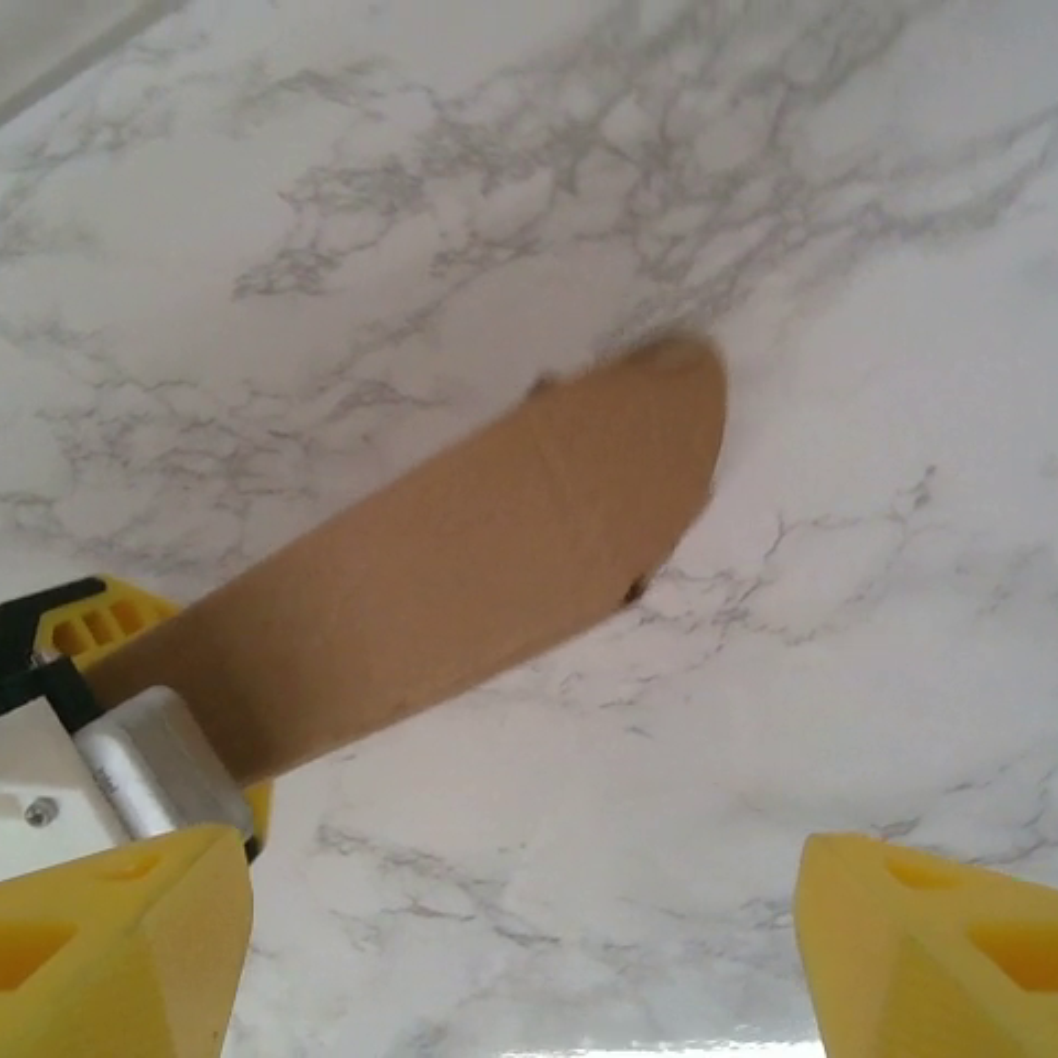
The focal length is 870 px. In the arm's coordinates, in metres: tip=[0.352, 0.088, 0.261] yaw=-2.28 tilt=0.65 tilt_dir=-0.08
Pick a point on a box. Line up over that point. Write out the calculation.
Box: at (474, 552)
Spot straight below the gripper: (804, 687)
Gap right in the image ≈ -0.058 m
Gap up in the image ≈ 0.042 m
Image right, in the arm's axes = (cos(yaw), sin(yaw)) = (cos(-2.28), sin(-2.28)) = (-0.651, -0.759)
Image up, in the arm's axes = (-sin(yaw), cos(yaw)) = (0.759, -0.651)
Move = gap right × image right + gap up × image up = -0.058 × (-0.651, -0.759) + 0.042 × (0.759, -0.651) = (0.070, 0.017) m
Goal = tip + move = (0.352, 0.088) + (0.070, 0.017) = (0.422, 0.105) m
Distance to move = √(0.070² + 0.017²) = 0.072 m
Already lined up (within 0.02 m)? 0.072 ≥ 0.02, so no
